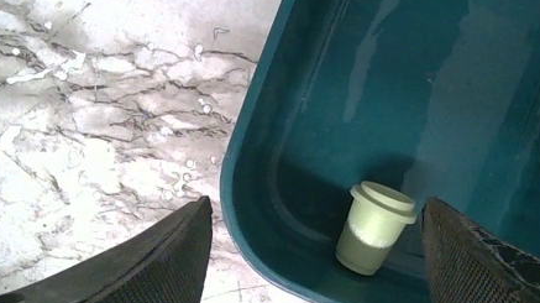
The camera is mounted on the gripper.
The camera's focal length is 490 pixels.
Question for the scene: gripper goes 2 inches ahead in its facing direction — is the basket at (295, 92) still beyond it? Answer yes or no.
yes
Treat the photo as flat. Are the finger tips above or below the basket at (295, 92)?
below
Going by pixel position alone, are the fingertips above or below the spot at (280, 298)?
above
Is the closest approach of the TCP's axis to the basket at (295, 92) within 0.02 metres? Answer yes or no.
no
